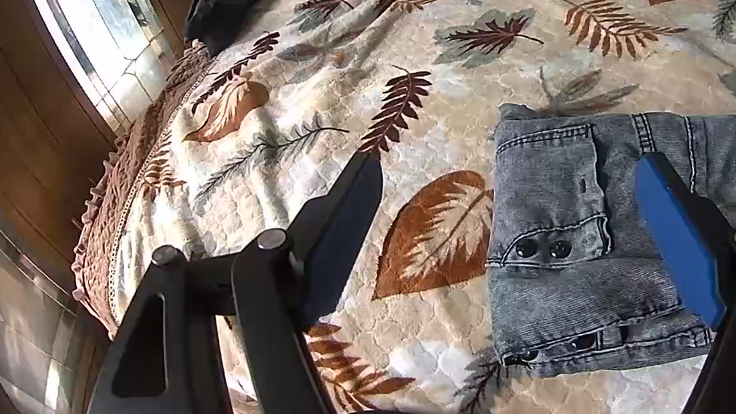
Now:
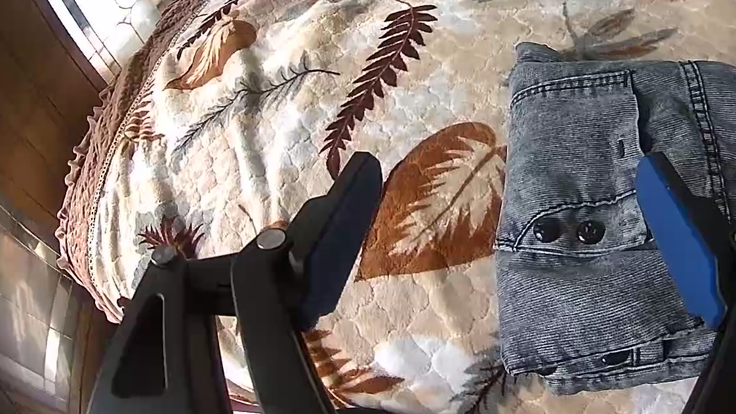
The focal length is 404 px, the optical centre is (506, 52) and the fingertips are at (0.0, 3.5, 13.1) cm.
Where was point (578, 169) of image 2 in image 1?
[549, 202]
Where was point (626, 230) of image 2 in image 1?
[587, 246]
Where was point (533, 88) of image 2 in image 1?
[513, 141]
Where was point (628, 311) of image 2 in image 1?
[588, 302]
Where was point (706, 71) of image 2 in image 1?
[653, 121]
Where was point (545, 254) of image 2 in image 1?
[525, 267]
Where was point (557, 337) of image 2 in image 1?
[535, 324]
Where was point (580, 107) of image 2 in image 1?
[551, 154]
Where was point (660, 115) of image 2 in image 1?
[614, 158]
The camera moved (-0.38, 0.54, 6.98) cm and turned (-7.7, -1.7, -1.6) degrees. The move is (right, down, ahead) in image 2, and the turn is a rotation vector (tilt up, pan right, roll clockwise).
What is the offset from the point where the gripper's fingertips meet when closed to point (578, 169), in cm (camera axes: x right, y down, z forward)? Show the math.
In image 1: (549, 202)
Lens distortion: too large to triangulate
Estimated depth ≈ 22.5 cm
Right of the camera ≈ 4.2 cm
Down from the camera ≈ 6.8 cm
Offset = (right, down, depth) − fingertips = (4.2, 6.8, 22.5) − (0.0, 3.5, 13.1) = (4.2, 3.3, 9.4) cm
Between the fingers? no
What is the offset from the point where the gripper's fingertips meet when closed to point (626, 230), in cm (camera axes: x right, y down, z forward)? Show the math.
In image 1: (587, 246)
Lens distortion: too large to triangulate
Estimated depth ≈ 18.8 cm
Right of the camera ≈ 6.2 cm
Down from the camera ≈ 9.2 cm
Offset = (right, down, depth) − fingertips = (6.2, 9.2, 18.8) − (0.0, 3.5, 13.1) = (6.2, 5.7, 5.7) cm
Between the fingers? no
